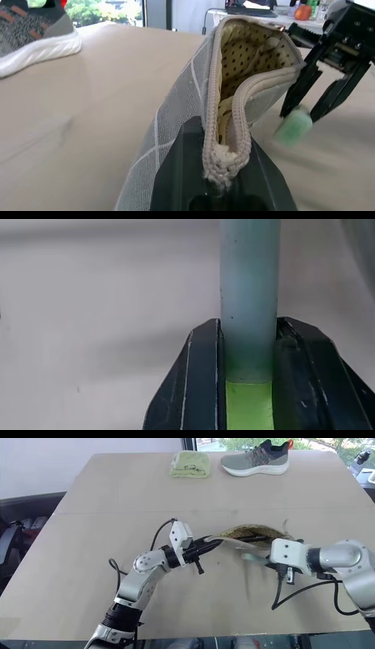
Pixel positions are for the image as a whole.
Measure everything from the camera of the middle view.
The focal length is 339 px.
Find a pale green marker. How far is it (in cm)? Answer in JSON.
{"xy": [250, 222], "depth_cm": 7.6}
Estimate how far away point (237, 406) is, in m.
0.09
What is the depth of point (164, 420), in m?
0.06
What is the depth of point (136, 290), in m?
0.11
